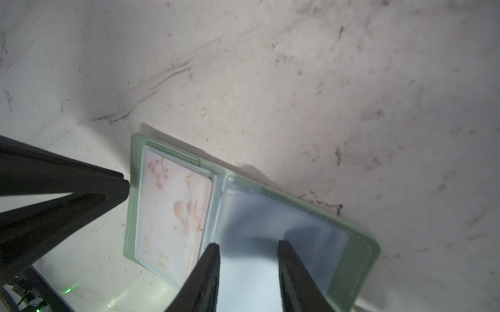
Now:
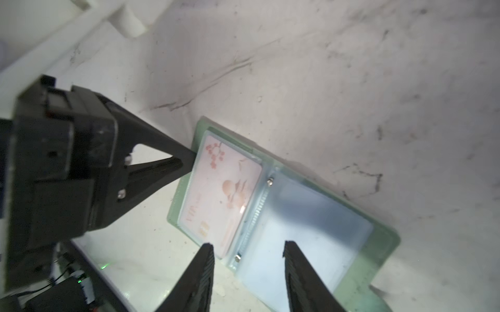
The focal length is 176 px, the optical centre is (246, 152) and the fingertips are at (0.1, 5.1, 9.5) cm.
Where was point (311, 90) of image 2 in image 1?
[259, 102]
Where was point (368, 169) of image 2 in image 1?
[327, 199]
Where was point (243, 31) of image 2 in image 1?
[178, 28]
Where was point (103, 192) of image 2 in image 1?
out of view
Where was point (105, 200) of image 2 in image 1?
out of view
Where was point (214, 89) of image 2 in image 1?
[153, 98]
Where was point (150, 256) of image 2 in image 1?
[107, 285]
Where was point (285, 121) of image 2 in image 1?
[233, 137]
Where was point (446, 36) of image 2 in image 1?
[414, 36]
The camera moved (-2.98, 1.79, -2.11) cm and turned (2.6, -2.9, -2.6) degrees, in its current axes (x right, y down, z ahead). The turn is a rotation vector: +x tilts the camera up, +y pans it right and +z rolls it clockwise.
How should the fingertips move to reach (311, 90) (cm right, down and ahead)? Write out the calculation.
Match in image 1: (259, 102)
Lens distortion: small
Corrected for the turn = (259, 102) rotated by (-2.6, 2.9, 2.6) degrees = (270, 111)
Disparity in x = 270 - 311 = -41 px
Pixels from centre = 270 - 246 = 24 px
Depth = (focal length * move right - pixels from centre * move ahead) / disparity = (176 * (-2.98) - 24 * (-2.11)) / (-41) = (-524.48 - (-50.64)) / (-41) = -473.84 / (-41) = 11.6 cm
Right of the camera: about 4.3 cm
Down from the camera: about -3.8 cm
Offset = (right, down, depth) - fingertips = (4.3, -3.8, 11.6) - (0.1, 5.1, 9.5) = (4.2, -8.9, 2.1) cm
Between the fingers? no
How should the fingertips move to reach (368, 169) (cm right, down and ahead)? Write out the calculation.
Match in image 1: (327, 199)
Lens distortion: small
Corrected for the turn = (327, 199) rotated by (-2.6, 2.9, 2.6) degrees = (337, 213)
Disparity in y = 213 - 169 = 44 px
Pixels from centre = 213 - 152 = 61 px
Depth = (focal length * move down - pixels from centre * move ahead) / disparity = (176 * 1.79 - 61 * (-2.11)) / 44 = (315.04 - (-128.71)) / 44 = 443.75 / 44 = 10.1 cm
Right of the camera = (x - centre x) * depth / focal length = (368 - 246) * 10.1 / 176 = 7.0 cm
Down from the camera = (y - centre y) * depth / focal length = (169 - 152) * 10.1 / 176 = 1.0 cm
Offset = (right, down, depth) - fingertips = (7.0, 1.0, 10.1) - (0.1, 5.1, 9.5) = (6.9, -4.1, 0.6) cm
Between the fingers? no
